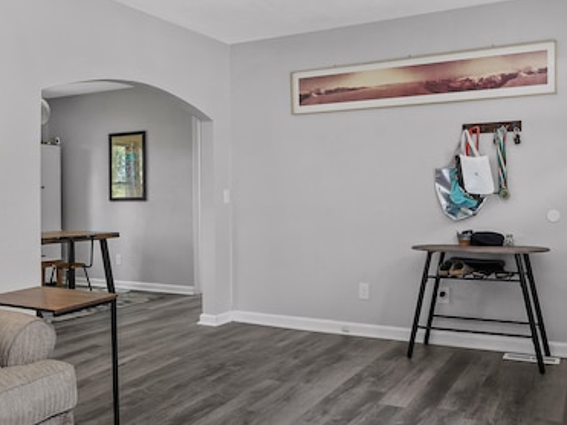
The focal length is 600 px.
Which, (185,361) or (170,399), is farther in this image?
(185,361)

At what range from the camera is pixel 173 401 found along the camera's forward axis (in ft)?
11.1

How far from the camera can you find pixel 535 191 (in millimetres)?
4300

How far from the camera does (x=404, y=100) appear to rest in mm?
4749

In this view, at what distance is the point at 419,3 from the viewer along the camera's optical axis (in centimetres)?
443

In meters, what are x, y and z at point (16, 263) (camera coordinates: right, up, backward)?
(-1.54, -0.29, -3.46)

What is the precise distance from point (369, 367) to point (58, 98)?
234 inches

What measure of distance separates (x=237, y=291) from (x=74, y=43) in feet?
8.65

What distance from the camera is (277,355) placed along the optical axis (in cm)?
434

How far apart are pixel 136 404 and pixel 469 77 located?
324 centimetres

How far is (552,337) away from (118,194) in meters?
5.29

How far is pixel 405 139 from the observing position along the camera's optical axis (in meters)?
4.75

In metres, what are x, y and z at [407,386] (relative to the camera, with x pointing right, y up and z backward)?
(0.74, -1.04, -3.66)

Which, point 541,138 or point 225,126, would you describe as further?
point 225,126

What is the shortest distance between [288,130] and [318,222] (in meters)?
0.84

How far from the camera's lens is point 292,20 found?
4797mm

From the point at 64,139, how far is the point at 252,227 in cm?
386

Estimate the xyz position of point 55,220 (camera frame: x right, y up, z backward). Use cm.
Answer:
(-288, -11, -761)

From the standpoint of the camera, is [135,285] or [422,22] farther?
[135,285]

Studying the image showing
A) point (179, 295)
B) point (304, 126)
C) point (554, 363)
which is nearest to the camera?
point (554, 363)

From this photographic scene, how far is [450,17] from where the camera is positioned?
459 cm

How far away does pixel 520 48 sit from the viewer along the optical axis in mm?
4342

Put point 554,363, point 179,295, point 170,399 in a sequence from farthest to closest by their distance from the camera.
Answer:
1. point 179,295
2. point 554,363
3. point 170,399
